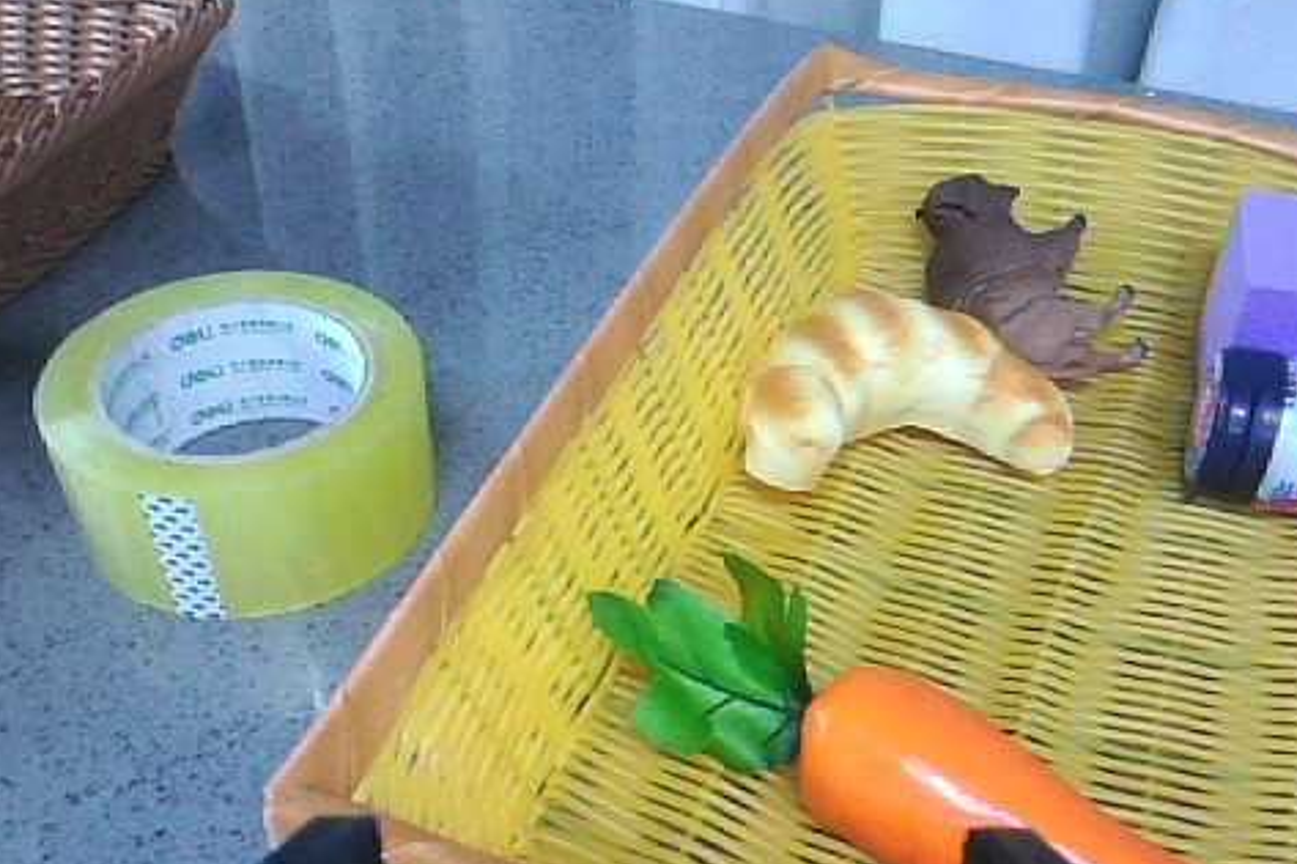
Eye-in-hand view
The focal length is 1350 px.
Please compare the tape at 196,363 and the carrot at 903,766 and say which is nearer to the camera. carrot
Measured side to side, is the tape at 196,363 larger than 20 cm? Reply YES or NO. NO
